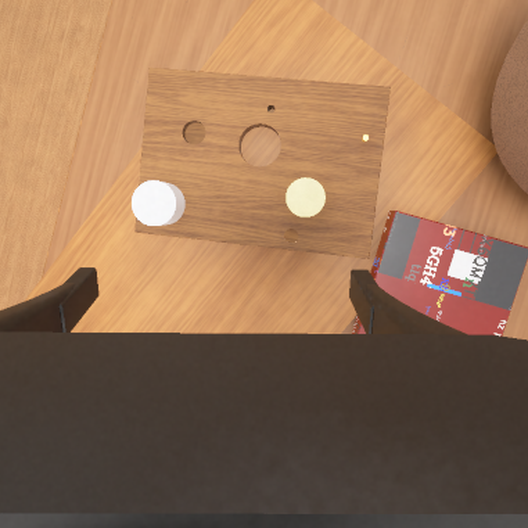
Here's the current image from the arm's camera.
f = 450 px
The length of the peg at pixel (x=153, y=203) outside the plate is 3 cm.
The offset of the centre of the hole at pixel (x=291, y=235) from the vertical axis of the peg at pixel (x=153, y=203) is 11 cm.
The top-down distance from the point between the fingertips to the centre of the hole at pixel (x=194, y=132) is 11 cm.
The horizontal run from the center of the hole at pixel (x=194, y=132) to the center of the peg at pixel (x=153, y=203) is 6 cm.
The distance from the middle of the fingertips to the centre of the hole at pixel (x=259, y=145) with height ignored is 8 cm.
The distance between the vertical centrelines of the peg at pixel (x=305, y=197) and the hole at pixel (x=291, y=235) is 3 cm.
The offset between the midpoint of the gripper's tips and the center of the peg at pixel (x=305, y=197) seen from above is 5 cm.
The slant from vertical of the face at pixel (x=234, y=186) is 90°.
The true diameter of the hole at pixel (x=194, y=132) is 2 cm.
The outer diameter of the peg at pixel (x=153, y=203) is 4 cm.
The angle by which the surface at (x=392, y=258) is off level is 0°.
